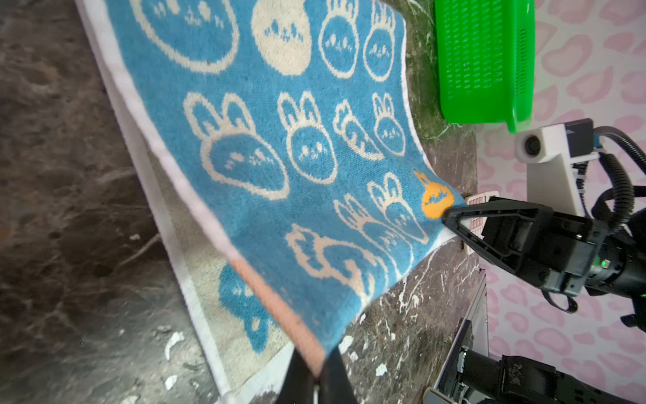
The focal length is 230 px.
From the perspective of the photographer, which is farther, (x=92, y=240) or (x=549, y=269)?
(x=549, y=269)

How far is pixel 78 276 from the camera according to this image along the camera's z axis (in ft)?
0.308

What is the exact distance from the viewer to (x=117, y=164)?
10.1 centimetres

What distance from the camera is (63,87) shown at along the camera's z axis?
0.090 meters

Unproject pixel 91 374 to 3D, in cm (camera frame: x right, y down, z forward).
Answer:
(-9.6, 7.0, 9.7)

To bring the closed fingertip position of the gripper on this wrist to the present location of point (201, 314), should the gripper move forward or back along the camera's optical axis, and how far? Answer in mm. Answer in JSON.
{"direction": "forward", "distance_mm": 33}

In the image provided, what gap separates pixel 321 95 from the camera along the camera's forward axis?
0.174 metres

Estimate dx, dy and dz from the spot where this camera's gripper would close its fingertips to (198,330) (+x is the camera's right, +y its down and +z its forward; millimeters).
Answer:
(-64, 17, 32)

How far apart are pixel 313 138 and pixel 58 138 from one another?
127 millimetres

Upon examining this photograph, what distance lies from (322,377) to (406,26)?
0.364 meters

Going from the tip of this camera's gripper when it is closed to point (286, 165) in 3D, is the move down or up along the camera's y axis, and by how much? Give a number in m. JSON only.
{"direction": "up", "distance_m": 0.072}

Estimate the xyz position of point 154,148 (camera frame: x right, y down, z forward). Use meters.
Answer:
(-0.073, -0.023, 0.103)

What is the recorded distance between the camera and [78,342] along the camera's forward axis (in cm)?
9.4

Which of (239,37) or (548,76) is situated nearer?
(239,37)

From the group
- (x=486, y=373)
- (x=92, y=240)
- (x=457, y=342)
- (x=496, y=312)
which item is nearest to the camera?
(x=92, y=240)

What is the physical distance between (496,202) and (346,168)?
176mm

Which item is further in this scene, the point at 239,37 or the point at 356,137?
the point at 356,137

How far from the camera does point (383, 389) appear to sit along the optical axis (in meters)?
0.270

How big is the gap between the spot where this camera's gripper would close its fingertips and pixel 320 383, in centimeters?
3.2

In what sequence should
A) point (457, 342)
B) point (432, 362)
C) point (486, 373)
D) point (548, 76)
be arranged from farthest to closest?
point (548, 76) > point (457, 342) > point (486, 373) > point (432, 362)

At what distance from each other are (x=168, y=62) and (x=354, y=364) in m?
0.270

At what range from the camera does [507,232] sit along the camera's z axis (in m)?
0.225

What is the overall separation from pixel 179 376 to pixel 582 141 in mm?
356

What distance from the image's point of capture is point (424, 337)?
35.7 cm

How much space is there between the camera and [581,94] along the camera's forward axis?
0.484 metres

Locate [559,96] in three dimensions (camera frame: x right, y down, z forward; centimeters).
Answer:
(54.9, -22.0, 50.7)

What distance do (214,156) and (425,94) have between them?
13.18 inches
